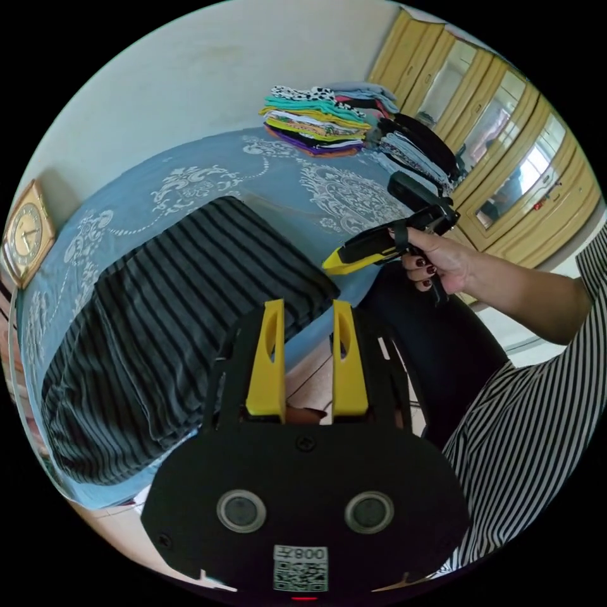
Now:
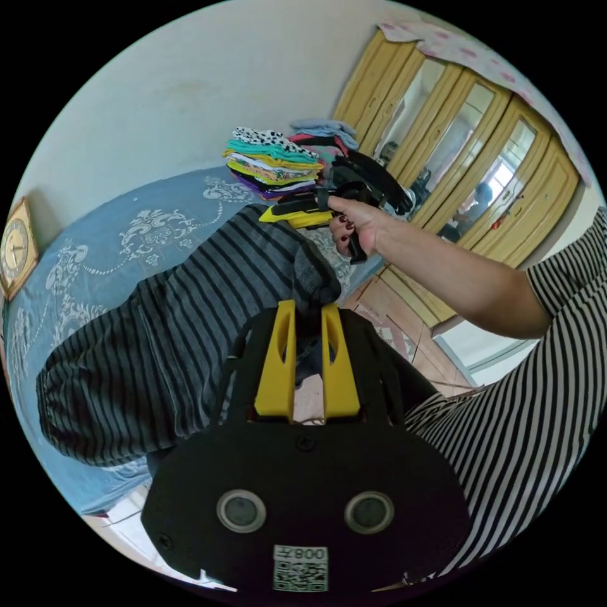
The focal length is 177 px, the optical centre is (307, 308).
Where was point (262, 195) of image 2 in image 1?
[308, 151]
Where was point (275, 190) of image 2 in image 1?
[324, 146]
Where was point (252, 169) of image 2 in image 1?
[297, 125]
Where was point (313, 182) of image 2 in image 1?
[360, 141]
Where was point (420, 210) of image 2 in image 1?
[462, 184]
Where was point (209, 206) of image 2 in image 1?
[252, 161]
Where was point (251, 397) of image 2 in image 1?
on the gripper
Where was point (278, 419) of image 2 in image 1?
on the gripper
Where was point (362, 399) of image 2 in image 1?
on the gripper
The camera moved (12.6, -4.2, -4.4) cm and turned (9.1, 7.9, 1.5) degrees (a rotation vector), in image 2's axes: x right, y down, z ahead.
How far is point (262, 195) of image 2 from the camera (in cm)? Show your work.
Match in image 1: (308, 151)
Lens distortion: too large to triangulate
Depth by eye: about 80.5 cm
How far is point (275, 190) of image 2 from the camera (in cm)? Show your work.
Match in image 1: (324, 146)
Lens distortion: too large to triangulate
Depth by eye: about 77.5 cm
